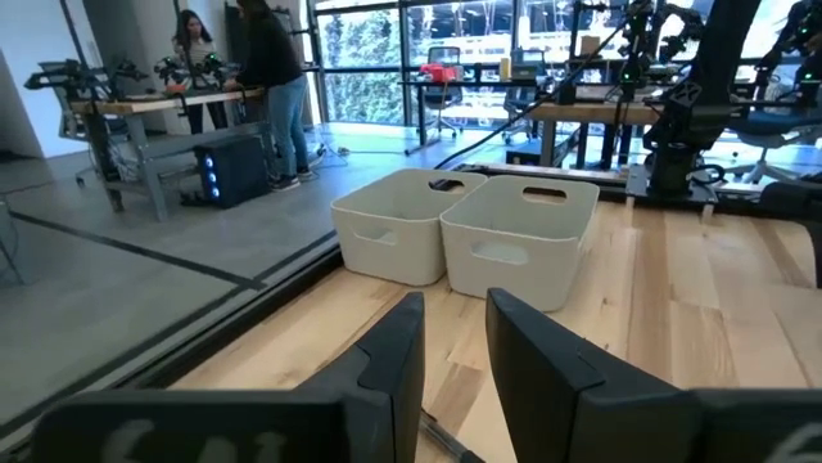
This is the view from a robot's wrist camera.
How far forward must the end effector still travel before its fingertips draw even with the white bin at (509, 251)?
28.2 centimetres

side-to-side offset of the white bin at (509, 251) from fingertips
Right 8.1 centimetres

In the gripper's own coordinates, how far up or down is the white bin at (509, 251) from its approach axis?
Down 9.8 centimetres

